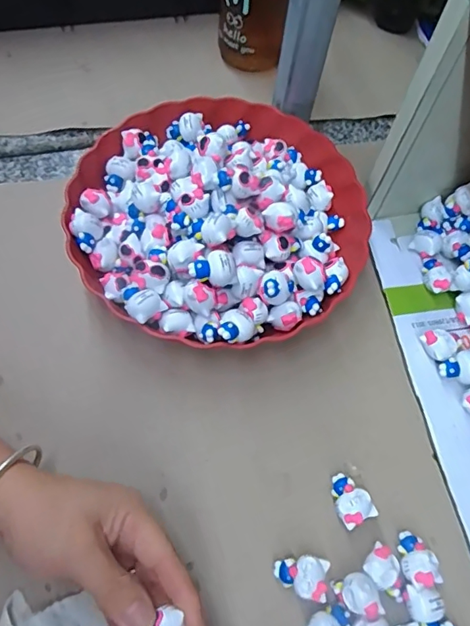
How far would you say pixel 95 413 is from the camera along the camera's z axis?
1.253 ft

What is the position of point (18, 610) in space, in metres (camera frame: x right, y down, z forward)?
(-0.139, 0.191, 0.319)

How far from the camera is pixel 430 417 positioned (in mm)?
382

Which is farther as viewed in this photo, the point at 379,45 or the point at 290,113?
the point at 379,45

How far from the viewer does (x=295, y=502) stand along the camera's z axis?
35.6 centimetres

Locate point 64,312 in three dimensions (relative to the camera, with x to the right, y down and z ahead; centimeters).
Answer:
(-14.0, -0.1, 40.9)

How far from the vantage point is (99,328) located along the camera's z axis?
403 millimetres

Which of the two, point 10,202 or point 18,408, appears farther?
point 10,202

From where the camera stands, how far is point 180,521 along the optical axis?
35.0cm

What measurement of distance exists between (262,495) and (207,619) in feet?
0.280

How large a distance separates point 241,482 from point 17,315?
0.737 feet

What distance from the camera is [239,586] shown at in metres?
0.332

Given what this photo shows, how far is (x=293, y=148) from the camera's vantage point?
0.466m

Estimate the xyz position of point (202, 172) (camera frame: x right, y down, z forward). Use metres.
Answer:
(-0.025, -0.109, 0.384)

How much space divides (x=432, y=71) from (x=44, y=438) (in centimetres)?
36.9

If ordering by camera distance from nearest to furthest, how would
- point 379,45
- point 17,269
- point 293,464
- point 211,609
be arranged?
point 211,609
point 293,464
point 17,269
point 379,45

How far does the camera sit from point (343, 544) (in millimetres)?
343

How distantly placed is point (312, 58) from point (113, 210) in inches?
8.18

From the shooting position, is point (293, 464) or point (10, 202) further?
point (10, 202)

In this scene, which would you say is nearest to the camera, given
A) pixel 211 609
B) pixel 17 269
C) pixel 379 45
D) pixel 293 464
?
pixel 211 609

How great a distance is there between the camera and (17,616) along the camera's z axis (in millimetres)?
316

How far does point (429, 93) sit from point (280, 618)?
0.363 metres

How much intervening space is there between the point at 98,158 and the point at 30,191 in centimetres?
8.1
